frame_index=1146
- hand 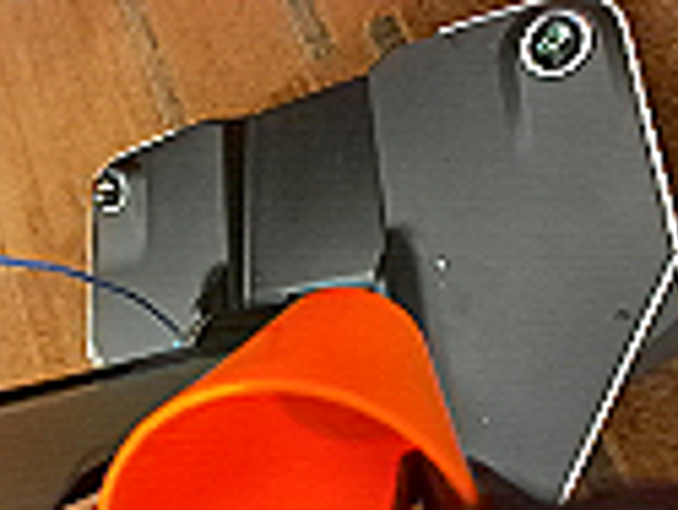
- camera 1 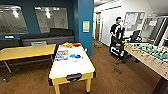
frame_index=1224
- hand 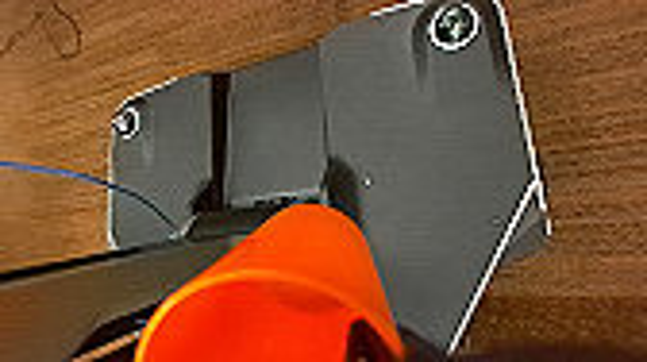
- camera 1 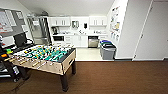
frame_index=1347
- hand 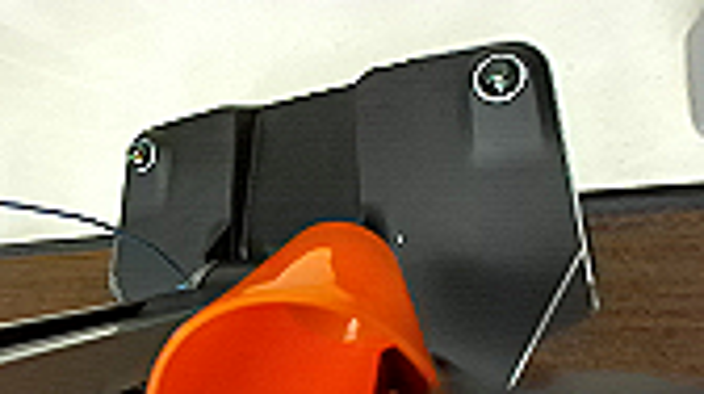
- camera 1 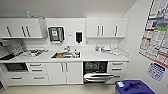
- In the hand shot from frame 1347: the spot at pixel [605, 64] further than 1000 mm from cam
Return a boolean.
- false
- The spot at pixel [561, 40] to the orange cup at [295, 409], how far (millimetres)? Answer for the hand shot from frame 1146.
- 390 mm
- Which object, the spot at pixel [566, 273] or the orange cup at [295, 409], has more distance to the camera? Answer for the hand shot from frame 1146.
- the spot at pixel [566, 273]
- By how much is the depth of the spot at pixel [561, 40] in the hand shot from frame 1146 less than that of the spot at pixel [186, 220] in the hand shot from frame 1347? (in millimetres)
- 160 mm
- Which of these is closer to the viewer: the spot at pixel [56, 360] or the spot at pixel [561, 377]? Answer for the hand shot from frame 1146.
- the spot at pixel [561, 377]
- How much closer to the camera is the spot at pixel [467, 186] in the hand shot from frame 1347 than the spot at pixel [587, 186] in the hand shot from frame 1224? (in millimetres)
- 129 mm
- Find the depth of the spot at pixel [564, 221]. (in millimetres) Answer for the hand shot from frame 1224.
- 567 mm
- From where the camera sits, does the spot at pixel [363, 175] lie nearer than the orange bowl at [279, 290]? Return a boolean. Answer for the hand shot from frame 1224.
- false
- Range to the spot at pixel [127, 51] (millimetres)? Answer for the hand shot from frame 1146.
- 1022 mm
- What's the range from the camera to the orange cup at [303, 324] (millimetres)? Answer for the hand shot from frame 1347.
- 169 mm
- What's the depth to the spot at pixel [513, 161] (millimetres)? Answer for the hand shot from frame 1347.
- 403 mm
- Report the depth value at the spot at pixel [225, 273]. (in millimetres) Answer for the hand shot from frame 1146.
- 557 mm
